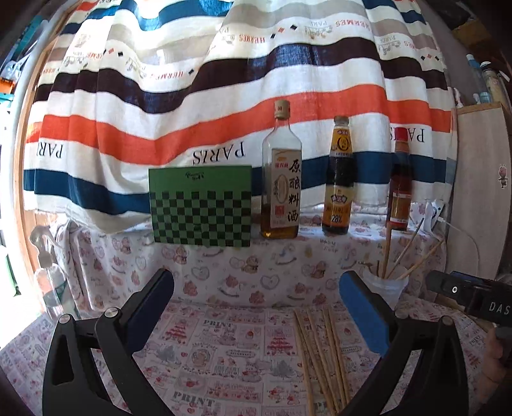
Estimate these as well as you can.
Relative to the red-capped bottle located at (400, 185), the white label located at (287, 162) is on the left in the image.
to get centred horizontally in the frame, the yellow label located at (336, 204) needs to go left.
